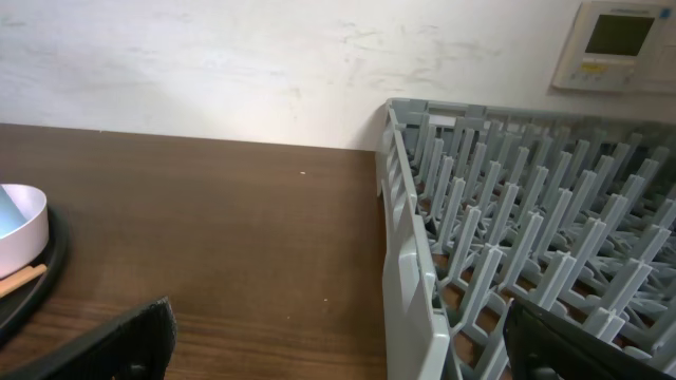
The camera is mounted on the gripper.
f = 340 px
- true distance the spot at pixel (30, 95) to the spot at pixel (339, 295): 65 centimeters
- range to the spot at pixel (109, 61): 55 centimeters
- viewer distance to the spot at pixel (339, 295): 32 centimeters
